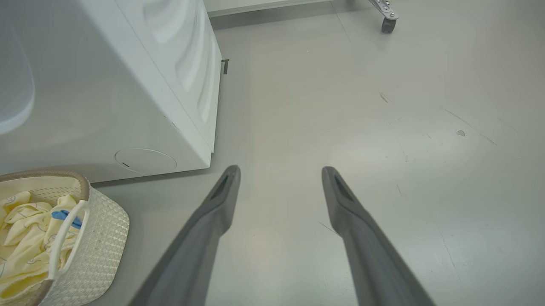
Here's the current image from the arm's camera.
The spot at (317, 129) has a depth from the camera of 478 millimetres.
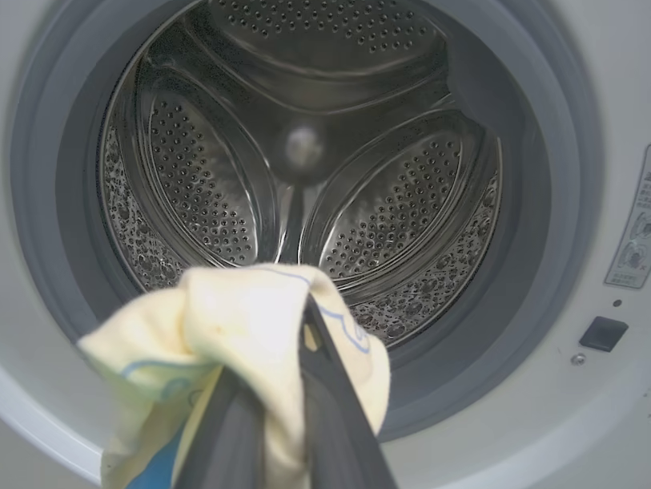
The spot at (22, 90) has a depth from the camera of 143 millimetres.
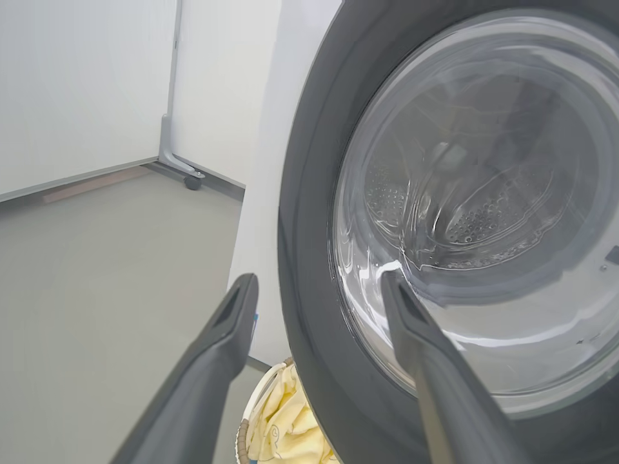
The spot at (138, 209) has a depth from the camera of 892 millimetres.
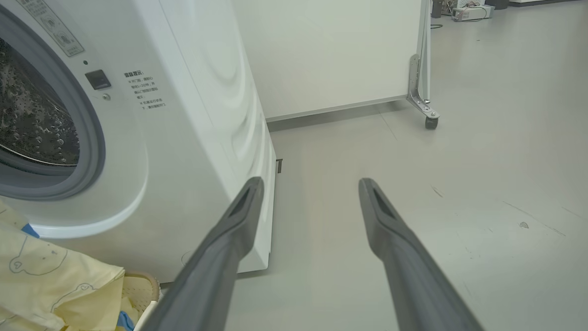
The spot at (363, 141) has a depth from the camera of 819 millimetres.
